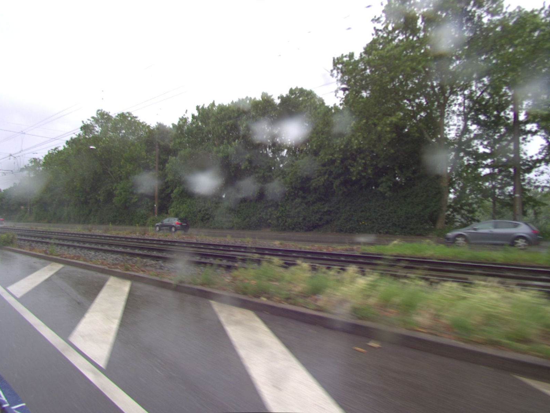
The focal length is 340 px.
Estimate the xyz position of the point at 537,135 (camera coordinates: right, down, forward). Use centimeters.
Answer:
(1933, -511, 2599)

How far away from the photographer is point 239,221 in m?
36.4

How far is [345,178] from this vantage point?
2830cm

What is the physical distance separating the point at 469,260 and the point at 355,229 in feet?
60.5

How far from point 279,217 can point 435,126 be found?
15259 millimetres

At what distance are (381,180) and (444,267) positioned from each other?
17.1 m

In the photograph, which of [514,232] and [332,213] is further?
[332,213]

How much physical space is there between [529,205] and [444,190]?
598cm

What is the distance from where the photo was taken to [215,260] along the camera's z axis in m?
11.4

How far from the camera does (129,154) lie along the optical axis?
5246 cm

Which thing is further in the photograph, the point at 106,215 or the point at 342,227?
the point at 106,215

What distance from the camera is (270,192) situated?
33010mm

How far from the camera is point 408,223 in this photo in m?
25.9

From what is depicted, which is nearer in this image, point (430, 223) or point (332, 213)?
point (430, 223)

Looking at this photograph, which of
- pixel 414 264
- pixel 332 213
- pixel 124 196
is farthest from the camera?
pixel 124 196

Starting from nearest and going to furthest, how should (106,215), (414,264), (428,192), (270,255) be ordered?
(414,264) < (270,255) < (428,192) < (106,215)

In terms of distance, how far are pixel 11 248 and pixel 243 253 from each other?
9539mm

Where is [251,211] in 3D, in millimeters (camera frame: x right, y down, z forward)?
(-2424, 531, 35207)

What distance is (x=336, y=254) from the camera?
1282 centimetres

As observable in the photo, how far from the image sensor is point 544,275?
8.59 metres

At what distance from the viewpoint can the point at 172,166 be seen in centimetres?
4198

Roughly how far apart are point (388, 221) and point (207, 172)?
66.4ft

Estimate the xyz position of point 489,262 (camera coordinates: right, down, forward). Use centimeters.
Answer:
(606, 154, 994)
